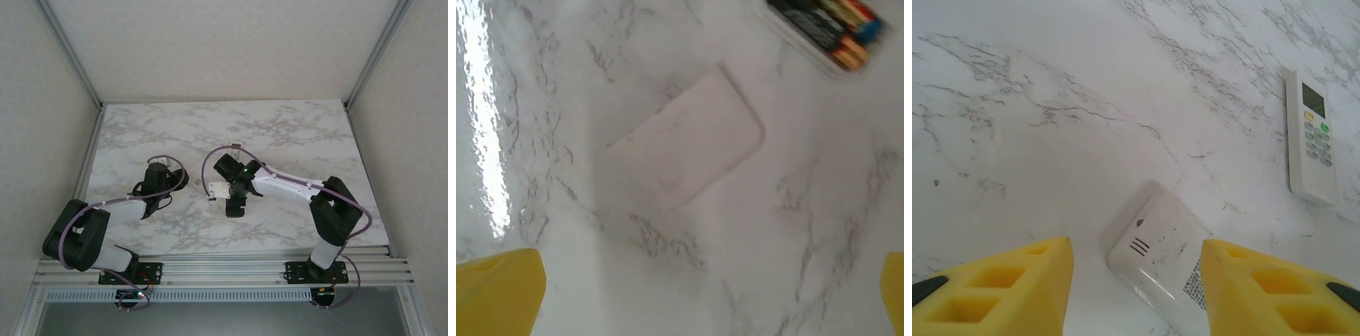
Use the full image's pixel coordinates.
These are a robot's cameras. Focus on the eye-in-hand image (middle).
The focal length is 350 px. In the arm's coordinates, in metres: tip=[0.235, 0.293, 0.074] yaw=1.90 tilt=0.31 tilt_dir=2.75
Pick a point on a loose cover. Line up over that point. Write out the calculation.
Loose cover: at (684, 138)
Going straight down, the gripper lands at: (685, 190)
Gap right in the image ~ 0.000 m
Gap up in the image ~ 0.023 m
Image right, in the arm's axes = (cos(yaw), sin(yaw)) = (cos(1.90), sin(1.90)) = (-0.323, 0.946)
Image up, in the arm's axes = (-sin(yaw), cos(yaw)) = (-0.946, -0.323)
Move = gap right * image right + gap up * image up = 0.000 * (-0.323, 0.946) + 0.023 * (-0.946, -0.323) = (-0.022, -0.007) m
New position = tip + move = (0.235, 0.293) + (-0.022, -0.007) = (0.213, 0.286) m
Length of the move = sqrt((-0.022)**2 + (-0.007)**2) = 0.023 m
Already lined up (within 0.02 m)? 0.023 >= 0.02, so no
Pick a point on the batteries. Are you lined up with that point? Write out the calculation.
Batteries: at (823, 7)
Going straight down, the gripper lands at: (685, 190)
Gap right in the image ~ 0.050 m
Gap up in the image ~ 0.073 m
Image right, in the arm's axes = (cos(yaw), sin(yaw)) = (cos(1.90), sin(1.90)) = (-0.323, 0.946)
Image up, in the arm's axes = (-sin(yaw), cos(yaw)) = (-0.946, -0.323)
Move = gap right * image right + gap up * image up = 0.050 * (-0.323, 0.946) + 0.073 * (-0.946, -0.323) = (-0.085, 0.024) m
New position = tip + move = (0.235, 0.293) + (-0.085, 0.024) = (0.150, 0.317) m
Length of the move = sqrt((-0.085)**2 + 0.024**2) = 0.088 m
Lined up (within 0.02 m)? 0.088 >= 0.02, so no
